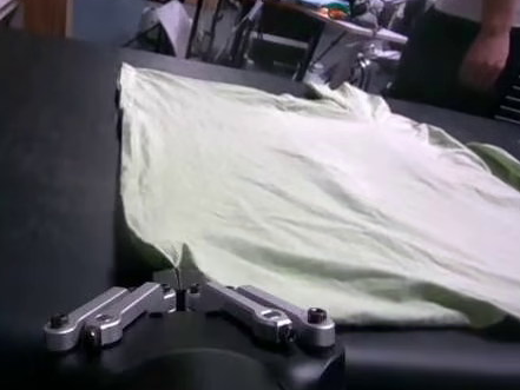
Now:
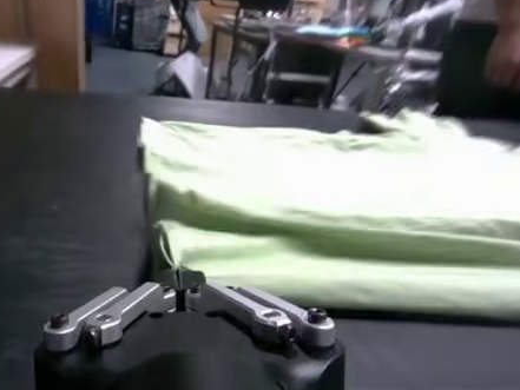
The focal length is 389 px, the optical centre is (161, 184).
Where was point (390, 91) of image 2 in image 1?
[362, 66]
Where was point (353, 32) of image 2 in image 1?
[335, 3]
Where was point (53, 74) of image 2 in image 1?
[39, 11]
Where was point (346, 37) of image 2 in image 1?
[327, 7]
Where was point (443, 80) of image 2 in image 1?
[400, 62]
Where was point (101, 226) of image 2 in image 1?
[86, 152]
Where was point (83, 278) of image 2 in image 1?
[72, 185]
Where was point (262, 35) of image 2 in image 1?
out of view
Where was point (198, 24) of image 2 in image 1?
out of view
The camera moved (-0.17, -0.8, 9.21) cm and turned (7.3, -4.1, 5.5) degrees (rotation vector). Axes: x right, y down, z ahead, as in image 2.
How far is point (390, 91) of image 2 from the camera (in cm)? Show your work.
In image 1: (362, 66)
Lens distortion: small
Corrected for the turn = (362, 66) rotated by (-7.3, 4.1, -5.5) degrees = (381, 95)
Disparity in x = 381 - 390 = -9 px, too small to triangulate
Depth by eye: about 180.6 cm
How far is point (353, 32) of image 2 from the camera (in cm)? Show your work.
In image 1: (335, 3)
Lens distortion: small
Corrected for the turn = (335, 3) rotated by (-7.3, 4.1, -5.5) degrees = (344, 39)
Disparity in x = 344 - 353 = -9 px, too small to triangulate
Depth by eye: about 179.7 cm
